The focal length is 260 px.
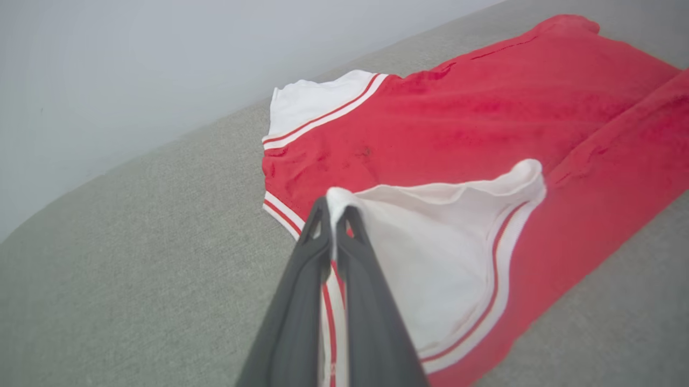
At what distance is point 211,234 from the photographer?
23.9 cm

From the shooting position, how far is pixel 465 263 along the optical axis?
0.586 feet

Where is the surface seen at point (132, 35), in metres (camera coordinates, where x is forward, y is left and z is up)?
(0.403, 0.338, 0.239)

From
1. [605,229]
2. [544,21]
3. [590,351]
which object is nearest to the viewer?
[590,351]

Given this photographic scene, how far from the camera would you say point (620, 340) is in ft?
0.495

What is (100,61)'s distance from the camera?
40.8 centimetres

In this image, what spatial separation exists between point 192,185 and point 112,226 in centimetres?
9.4

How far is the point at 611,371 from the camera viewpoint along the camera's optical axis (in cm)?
14.4

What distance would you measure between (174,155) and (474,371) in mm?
381

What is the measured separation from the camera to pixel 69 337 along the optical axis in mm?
203

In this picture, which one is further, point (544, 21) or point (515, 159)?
point (544, 21)

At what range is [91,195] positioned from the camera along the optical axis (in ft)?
1.054

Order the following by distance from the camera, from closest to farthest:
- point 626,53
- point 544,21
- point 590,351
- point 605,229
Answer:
point 590,351 < point 605,229 < point 626,53 < point 544,21

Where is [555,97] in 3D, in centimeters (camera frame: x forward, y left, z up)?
(25.9, -21.4, 8.9)

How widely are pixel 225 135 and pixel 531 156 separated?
338 millimetres

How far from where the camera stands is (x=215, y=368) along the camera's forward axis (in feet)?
0.562

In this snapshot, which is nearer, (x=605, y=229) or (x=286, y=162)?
(x=605, y=229)

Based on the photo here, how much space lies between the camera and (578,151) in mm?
214

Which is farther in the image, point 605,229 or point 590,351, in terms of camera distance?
point 605,229

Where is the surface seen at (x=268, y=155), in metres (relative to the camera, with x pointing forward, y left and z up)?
(0.284, 0.082, 0.032)

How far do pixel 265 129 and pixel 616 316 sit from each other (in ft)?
1.166

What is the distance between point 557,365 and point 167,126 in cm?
65.2

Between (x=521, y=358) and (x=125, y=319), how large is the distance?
0.289m
